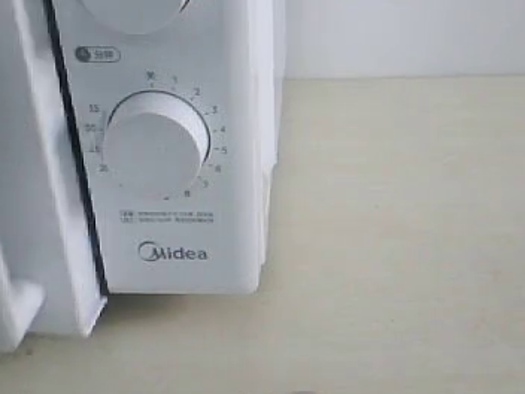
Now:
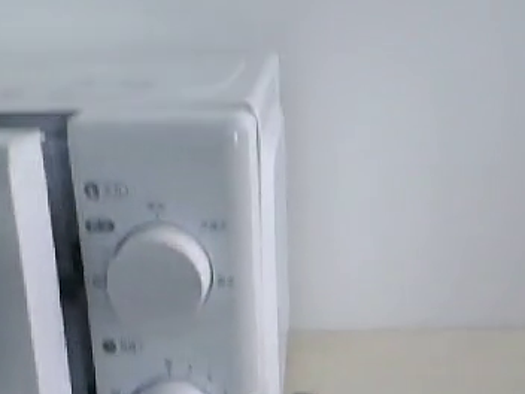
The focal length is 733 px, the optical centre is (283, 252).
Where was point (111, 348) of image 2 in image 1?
[85, 57]
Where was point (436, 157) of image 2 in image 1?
out of view
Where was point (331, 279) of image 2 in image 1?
[333, 16]
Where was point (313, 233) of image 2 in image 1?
out of view
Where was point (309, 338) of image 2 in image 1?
[307, 82]
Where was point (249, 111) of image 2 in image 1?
out of view
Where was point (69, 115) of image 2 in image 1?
out of view
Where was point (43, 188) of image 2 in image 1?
out of view
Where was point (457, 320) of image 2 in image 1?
[465, 64]
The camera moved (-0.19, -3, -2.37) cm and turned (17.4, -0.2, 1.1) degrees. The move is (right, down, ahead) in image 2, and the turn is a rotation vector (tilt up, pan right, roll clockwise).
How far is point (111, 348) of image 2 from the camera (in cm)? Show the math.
In image 1: (85, 57)
Lens distortion: small
With the camera's turn undone = (85, 57) rotated by (-17.4, 0.2, -1.1) degrees = (93, 288)
Parallax in y = 288 - 348 = -60 px
Pixels from centre = 288 - 252 = 36 px
Depth = (focal length * move down - pixels from centre * move ahead) / parallax = (733 * (-3) - 36 * (-2.37)) / (-60) = (-2199 - (-85.32)) / (-60) = -2113.68 / (-60) = 35.2 cm
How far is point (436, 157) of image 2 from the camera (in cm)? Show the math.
In image 1: out of view, so can't triangulate
Depth: about 63.6 cm
